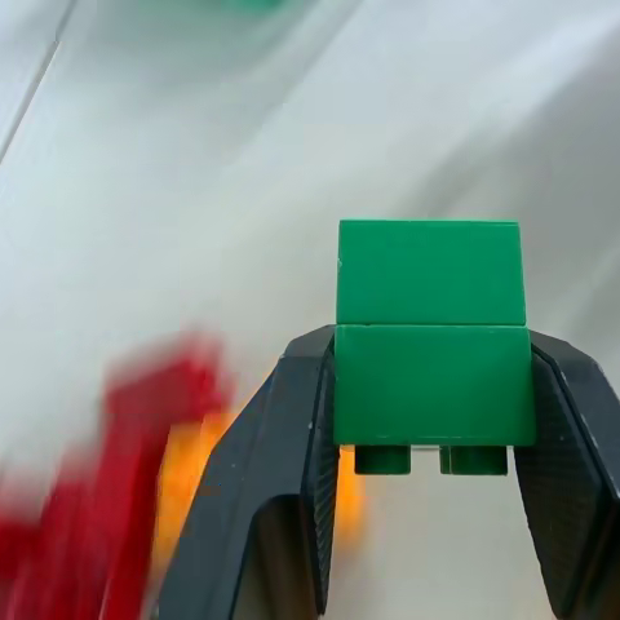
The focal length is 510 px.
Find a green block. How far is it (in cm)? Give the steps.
Pixel: (444, 271)
Endpoints: (339, 273), (522, 273)
Span in the image = 522 - 339 = 183 px
Real span ≈ 3.1 cm
Distance = focal length × real span / span in the image = 510 × 3.1 / 183 = 8.6 cm
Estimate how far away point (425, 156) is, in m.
0.24
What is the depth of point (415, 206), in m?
0.23
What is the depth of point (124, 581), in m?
0.15
